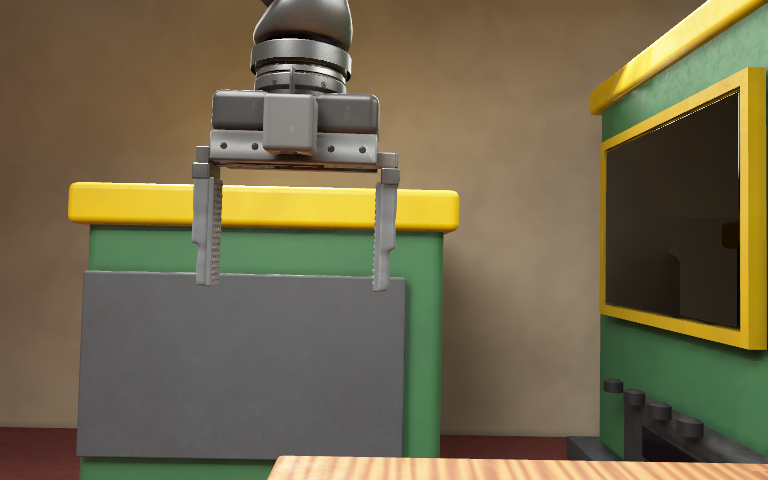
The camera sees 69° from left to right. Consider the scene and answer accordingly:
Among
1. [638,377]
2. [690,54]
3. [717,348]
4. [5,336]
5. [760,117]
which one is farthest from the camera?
[5,336]

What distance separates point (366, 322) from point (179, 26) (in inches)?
109.86

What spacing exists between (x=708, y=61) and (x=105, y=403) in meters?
2.67

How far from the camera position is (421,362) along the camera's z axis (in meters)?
2.14

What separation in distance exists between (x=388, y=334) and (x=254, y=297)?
528 millimetres

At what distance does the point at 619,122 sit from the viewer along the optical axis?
2.97m

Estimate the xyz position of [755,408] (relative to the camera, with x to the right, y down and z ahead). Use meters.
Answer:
(1.250, 0.567, 1.862)

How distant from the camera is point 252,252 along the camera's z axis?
2.15 metres

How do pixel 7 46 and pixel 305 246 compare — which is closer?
pixel 305 246

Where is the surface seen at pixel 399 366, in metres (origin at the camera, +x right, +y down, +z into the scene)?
(0.059, 0.480, 2.102)

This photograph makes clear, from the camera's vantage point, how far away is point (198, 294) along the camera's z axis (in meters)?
2.10

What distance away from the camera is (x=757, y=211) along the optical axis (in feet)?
5.96

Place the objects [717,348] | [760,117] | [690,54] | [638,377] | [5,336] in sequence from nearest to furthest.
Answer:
1. [760,117]
2. [717,348]
3. [690,54]
4. [638,377]
5. [5,336]

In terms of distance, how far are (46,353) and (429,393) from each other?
114.15 inches

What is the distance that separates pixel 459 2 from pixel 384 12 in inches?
20.59

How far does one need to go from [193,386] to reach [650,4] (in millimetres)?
3798

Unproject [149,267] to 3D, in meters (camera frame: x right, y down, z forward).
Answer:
(-0.908, 0.106, 2.143)

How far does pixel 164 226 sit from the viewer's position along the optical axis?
214.9 centimetres

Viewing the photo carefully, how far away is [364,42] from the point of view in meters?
3.81

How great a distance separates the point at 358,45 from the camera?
3.80 meters

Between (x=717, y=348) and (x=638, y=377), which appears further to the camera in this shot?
(x=638, y=377)

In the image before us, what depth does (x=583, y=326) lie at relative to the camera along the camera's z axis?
12.319 ft

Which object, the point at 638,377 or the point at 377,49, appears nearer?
the point at 638,377
